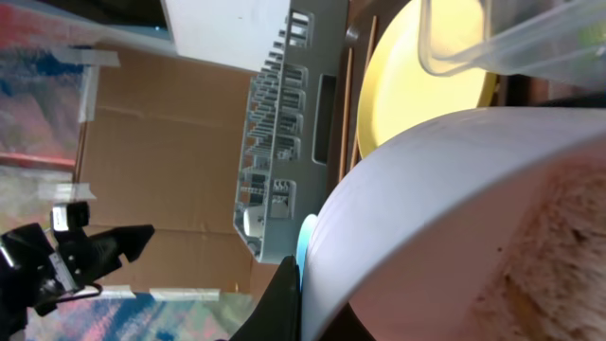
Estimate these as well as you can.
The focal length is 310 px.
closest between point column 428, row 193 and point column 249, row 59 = Point column 428, row 193
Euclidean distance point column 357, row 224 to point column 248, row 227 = 55.9 cm
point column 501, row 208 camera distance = 10.6 cm
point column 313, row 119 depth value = 50.1 cm
